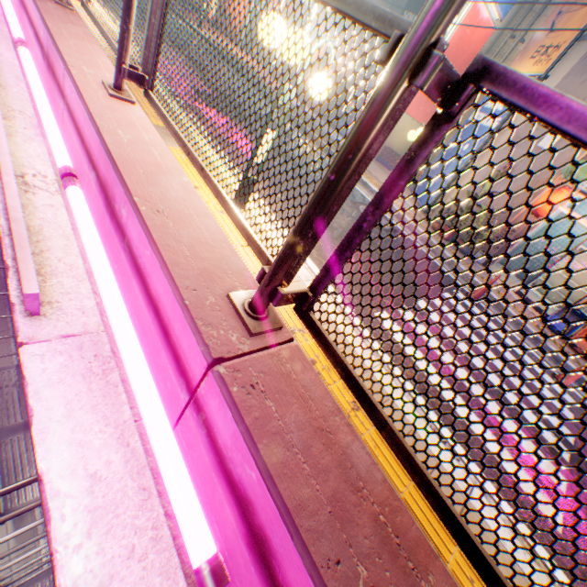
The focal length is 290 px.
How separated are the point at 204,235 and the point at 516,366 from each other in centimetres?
672

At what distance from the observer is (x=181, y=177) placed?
210cm

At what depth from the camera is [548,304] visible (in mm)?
833

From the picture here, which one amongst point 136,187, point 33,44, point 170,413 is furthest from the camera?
point 33,44

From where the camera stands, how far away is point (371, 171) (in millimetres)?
12211

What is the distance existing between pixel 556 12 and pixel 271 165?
10581mm

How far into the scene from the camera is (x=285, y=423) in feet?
3.80

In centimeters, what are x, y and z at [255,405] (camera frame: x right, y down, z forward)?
(-15, 44, 115)

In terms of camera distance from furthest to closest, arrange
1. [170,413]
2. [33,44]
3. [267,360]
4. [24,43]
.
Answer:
[33,44] > [24,43] > [170,413] > [267,360]

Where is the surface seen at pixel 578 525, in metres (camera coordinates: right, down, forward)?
(3.36, 2.74, 3.47)

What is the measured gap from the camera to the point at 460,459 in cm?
327

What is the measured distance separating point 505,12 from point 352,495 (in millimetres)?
19235

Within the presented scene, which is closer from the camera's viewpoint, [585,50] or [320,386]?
[320,386]

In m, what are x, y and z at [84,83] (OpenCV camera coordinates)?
(-1.70, -1.71, 2.40)

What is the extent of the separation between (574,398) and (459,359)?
356 cm

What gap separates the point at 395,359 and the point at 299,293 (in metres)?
3.08

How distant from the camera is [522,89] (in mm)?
803

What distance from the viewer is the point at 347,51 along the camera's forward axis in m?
15.1

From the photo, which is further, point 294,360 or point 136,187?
point 136,187

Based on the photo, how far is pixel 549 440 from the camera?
4.49 metres

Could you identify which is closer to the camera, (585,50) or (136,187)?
(136,187)

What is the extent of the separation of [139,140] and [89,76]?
104cm

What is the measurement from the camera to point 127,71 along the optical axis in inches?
94.7
